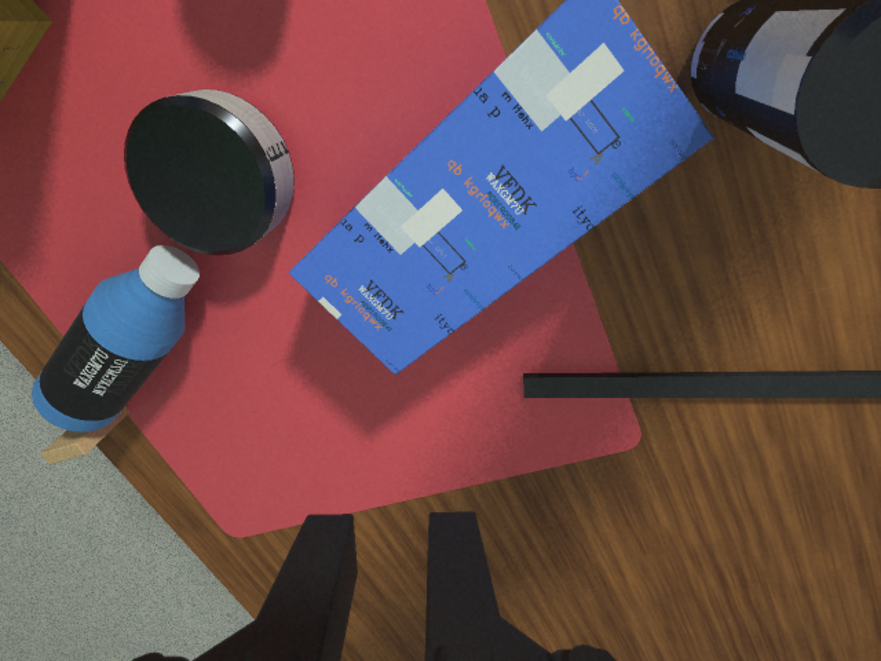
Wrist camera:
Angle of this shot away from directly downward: 30 degrees
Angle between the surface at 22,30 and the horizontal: 90 degrees
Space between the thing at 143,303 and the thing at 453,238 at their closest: 8.0 centimeters
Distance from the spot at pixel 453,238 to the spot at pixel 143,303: 19.4 centimeters
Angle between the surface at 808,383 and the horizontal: 1 degree
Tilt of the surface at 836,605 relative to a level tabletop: 0 degrees
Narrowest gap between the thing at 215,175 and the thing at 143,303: 1.4 centimeters
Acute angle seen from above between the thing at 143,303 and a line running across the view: 47 degrees
